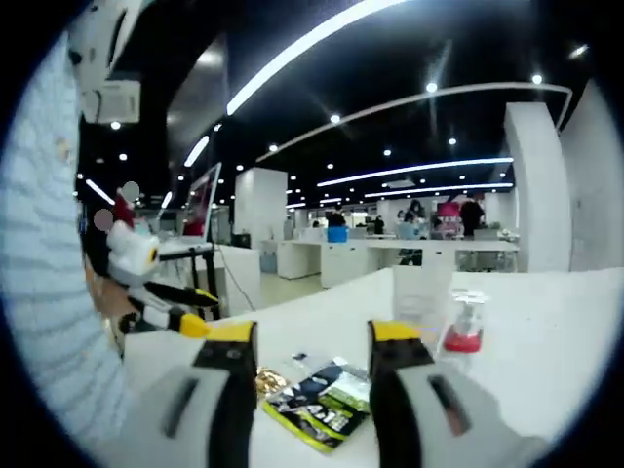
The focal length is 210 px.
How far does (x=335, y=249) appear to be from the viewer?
3056 mm

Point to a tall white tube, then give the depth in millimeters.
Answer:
[419,292], 152 millimeters

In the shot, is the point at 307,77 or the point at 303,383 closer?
the point at 303,383

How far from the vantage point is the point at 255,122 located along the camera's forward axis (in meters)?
3.074

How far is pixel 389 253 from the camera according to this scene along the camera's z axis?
124.93 inches

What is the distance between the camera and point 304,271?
388.5 centimetres

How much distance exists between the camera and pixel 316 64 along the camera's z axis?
179.6cm

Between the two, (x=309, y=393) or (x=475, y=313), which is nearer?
(x=475, y=313)

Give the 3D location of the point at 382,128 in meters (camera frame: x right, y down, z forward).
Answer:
(1.226, -1.854, 3.146)

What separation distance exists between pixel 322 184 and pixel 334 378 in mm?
5299

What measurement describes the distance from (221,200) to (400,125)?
15.131 feet

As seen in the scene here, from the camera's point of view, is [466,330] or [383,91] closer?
[466,330]

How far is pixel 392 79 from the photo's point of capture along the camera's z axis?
1.844 meters

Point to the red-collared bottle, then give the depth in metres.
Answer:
(462, 330), 0.121 metres

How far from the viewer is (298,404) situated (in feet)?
0.634

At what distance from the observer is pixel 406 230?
3449mm

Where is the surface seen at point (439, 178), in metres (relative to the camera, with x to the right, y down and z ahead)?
(3.373, -1.440, 4.609)

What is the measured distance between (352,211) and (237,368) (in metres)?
5.104

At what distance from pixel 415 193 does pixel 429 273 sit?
18.044 ft
